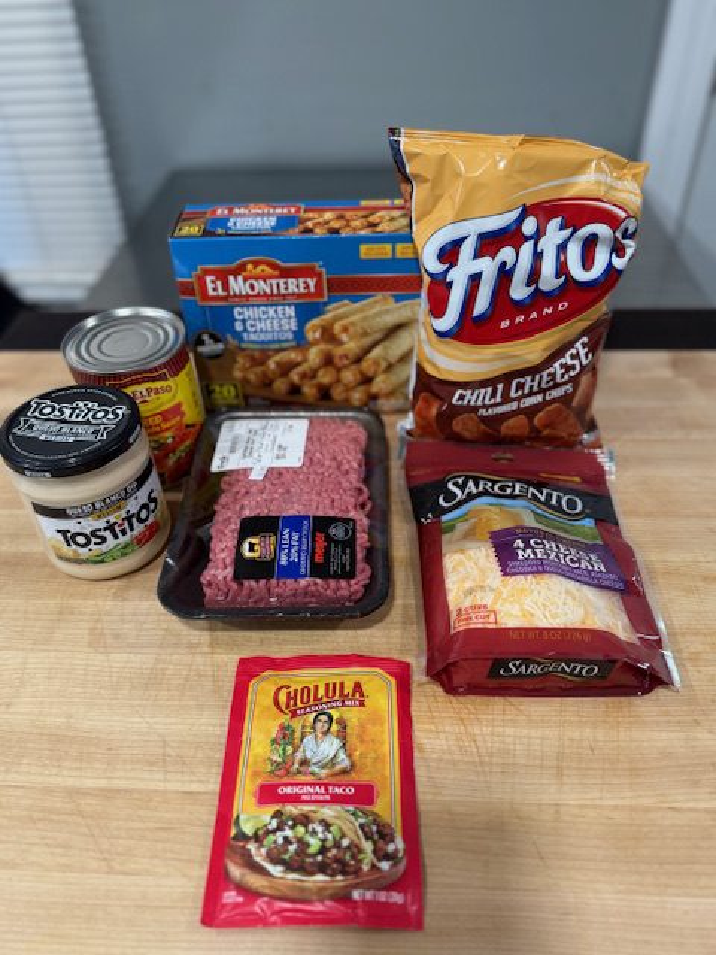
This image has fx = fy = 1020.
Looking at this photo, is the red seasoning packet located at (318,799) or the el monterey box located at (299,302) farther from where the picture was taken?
The el monterey box.

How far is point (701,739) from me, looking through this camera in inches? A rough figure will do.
23 inches.

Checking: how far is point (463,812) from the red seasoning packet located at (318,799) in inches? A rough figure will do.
3 inches.

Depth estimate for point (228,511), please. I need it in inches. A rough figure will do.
26 inches.

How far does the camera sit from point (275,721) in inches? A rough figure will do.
23 inches.

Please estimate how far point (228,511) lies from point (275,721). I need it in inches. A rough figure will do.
6 inches.

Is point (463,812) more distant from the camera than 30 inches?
No.

